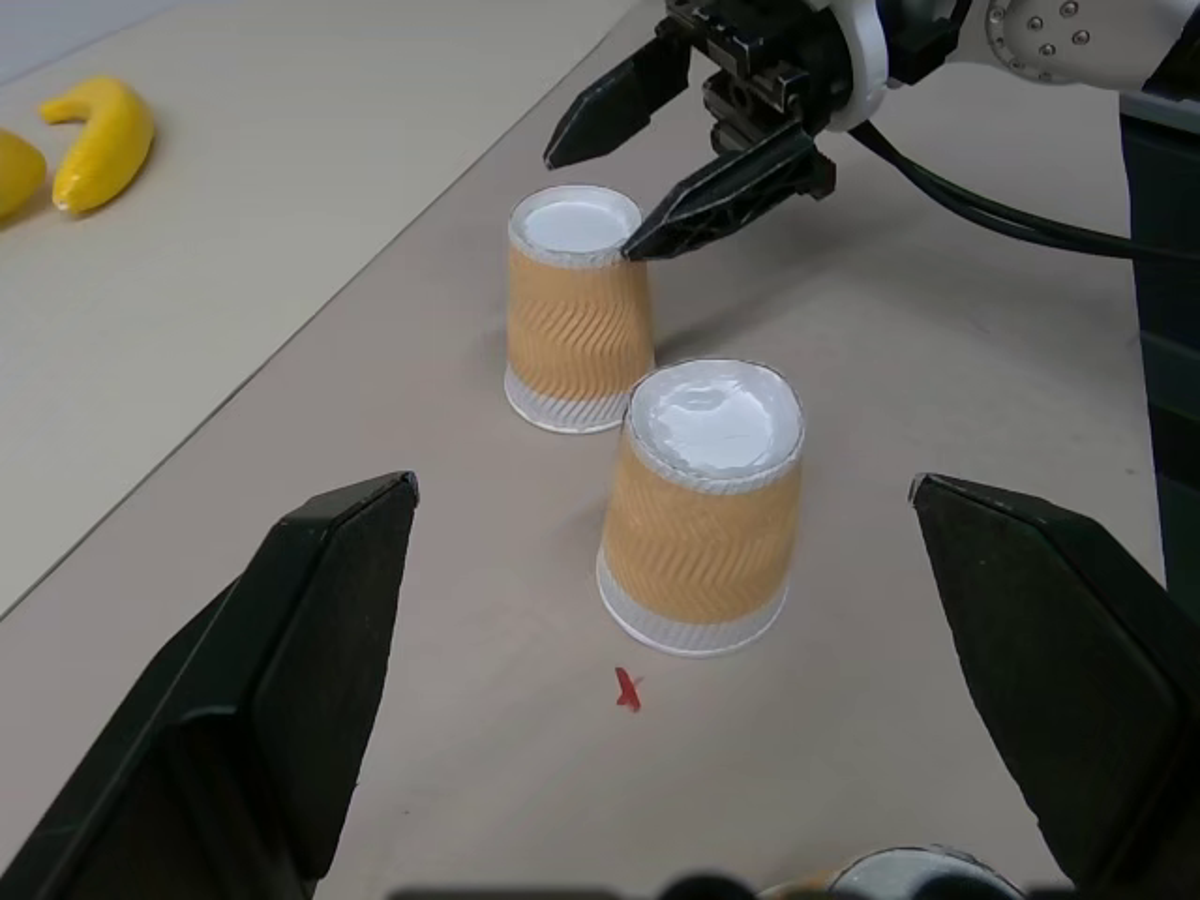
I'm about to grab the cup @ x=582, y=332. How wide is it (mm)? Answer in JSON.
Answer: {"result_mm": 56}
The cup @ x=582, y=332: how long (mm)? Answer in JSON.
Answer: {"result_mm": 100}
depth from camera for the cup @ x=582, y=332
(Unit: mm) Answer in JSON.
Answer: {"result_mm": 288}
